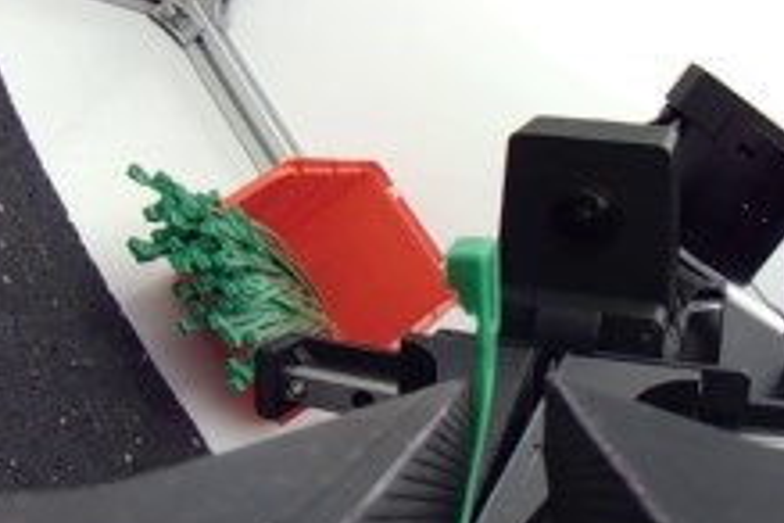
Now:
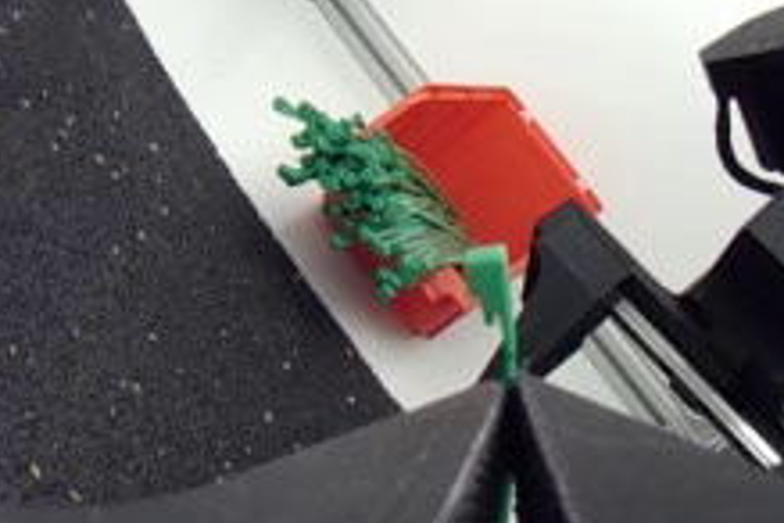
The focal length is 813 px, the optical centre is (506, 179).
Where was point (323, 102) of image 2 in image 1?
[183, 170]
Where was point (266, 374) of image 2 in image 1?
[106, 467]
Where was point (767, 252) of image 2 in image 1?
moved
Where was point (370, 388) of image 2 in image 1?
hidden
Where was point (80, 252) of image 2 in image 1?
out of view
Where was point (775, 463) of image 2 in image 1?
out of view
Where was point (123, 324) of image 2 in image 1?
out of view
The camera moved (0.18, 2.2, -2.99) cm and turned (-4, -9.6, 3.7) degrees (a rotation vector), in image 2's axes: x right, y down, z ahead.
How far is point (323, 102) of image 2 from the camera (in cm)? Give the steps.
Match in image 1: (183, 170)
Lens distortion: too large to triangulate
Depth ≈ 72.5 cm
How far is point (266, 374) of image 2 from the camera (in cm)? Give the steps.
Match in image 1: (106, 467)
Lens distortion: too large to triangulate
Depth ≈ 41.2 cm
